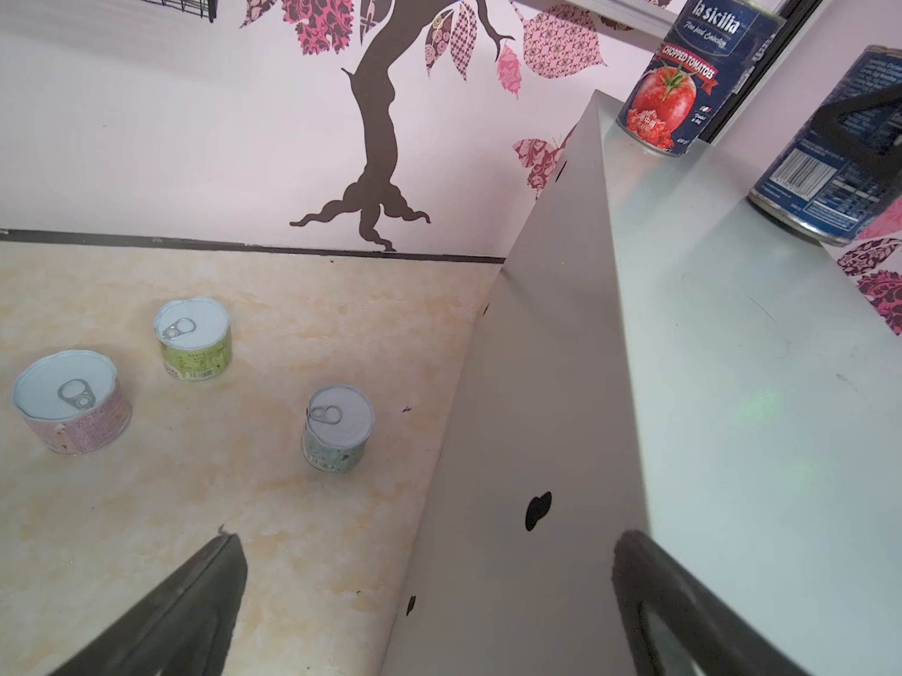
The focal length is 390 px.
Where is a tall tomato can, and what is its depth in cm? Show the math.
Location: (720, 35)
Edge pixels: (660, 46), (731, 93)
Size in pixels = √((731 - 660)² + (93 - 46)²) = 85 px
Actual size ≈ 7.3 cm
Depth = focal length × actual size / size in pixels = 390 × 7.3 / 85 = 33.5 cm
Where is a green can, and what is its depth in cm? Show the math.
Location: (190, 323)
Edge pixels: (189, 299), (200, 381)
Size in pixels = √((200 - 189)² + (381 - 299)²) = 83 px
Actual size ≈ 9.0 cm
Depth = focal length × actual size / size in pixels = 390 × 9.0 / 83 = 42.3 cm
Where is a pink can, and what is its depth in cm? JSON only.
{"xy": [69, 400], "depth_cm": 35.3}
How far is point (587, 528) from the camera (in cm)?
13.8
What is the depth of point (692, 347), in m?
0.175
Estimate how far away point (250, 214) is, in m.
0.623
